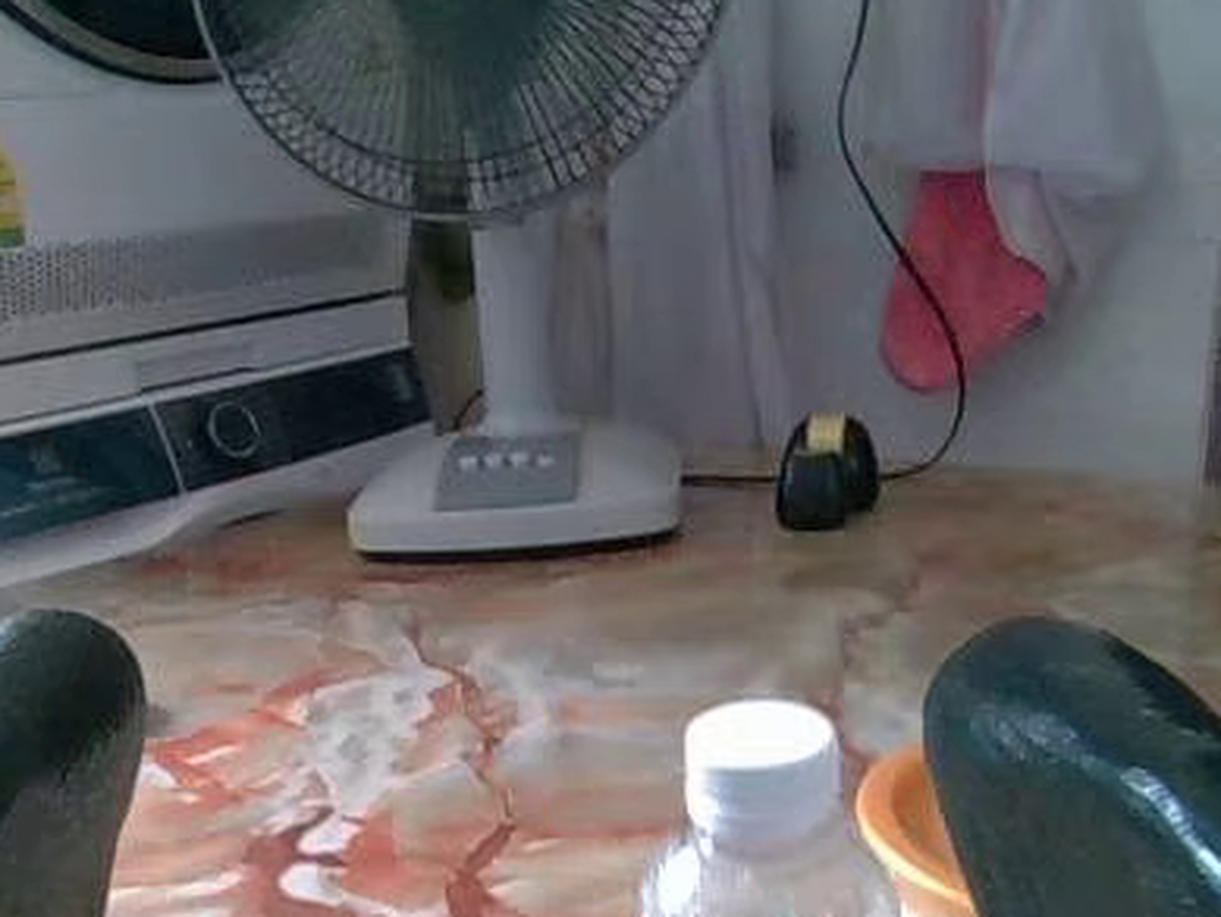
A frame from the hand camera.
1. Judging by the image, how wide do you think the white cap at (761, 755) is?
1 inch
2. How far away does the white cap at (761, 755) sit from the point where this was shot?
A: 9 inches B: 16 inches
A: 9 inches
